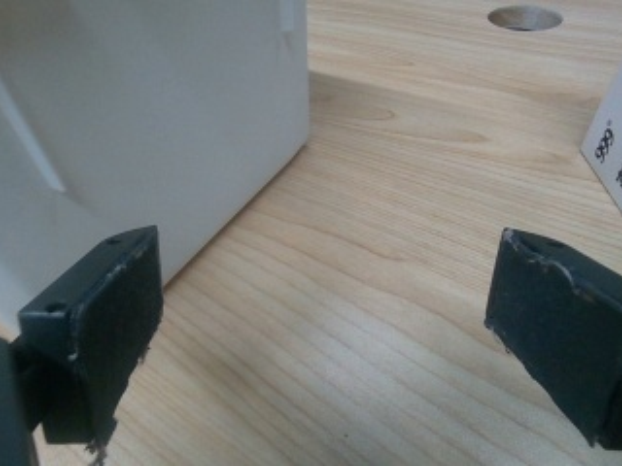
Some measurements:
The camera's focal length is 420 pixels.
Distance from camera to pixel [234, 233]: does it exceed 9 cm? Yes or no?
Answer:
yes
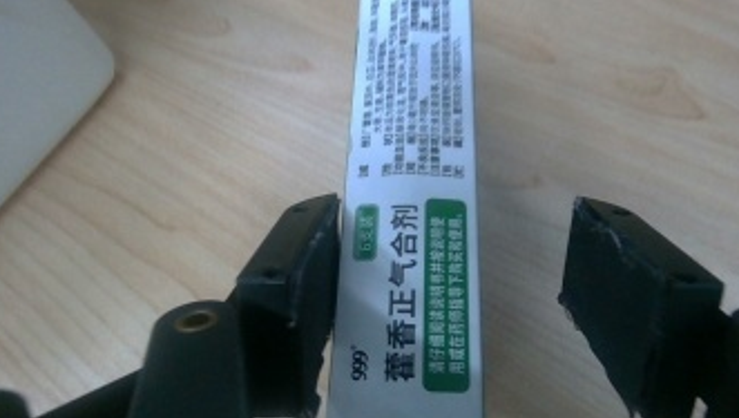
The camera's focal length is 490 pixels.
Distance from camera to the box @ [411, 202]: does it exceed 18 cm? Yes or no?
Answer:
no
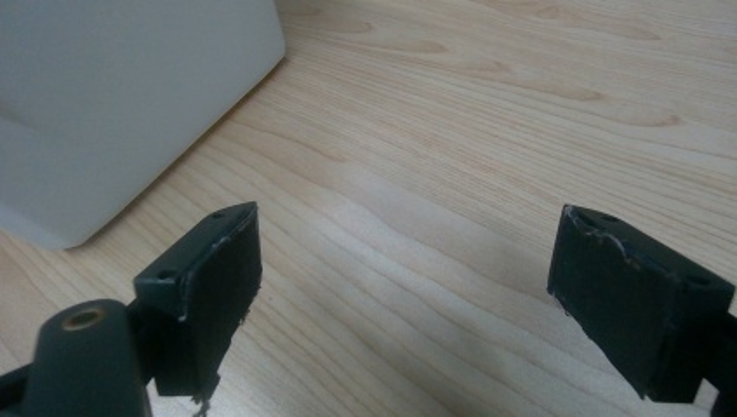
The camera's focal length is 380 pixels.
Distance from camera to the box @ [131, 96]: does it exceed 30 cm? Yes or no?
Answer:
no
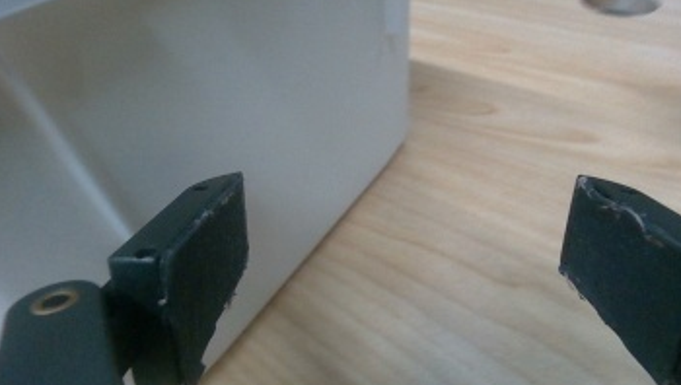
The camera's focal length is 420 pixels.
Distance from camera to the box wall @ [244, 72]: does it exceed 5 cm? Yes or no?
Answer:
yes
